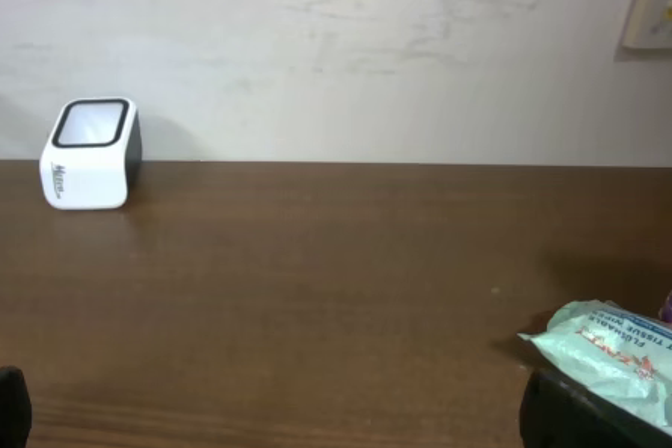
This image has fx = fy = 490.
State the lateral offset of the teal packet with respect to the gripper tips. 8.9 inches right.
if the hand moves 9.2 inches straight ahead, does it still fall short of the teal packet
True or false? False.
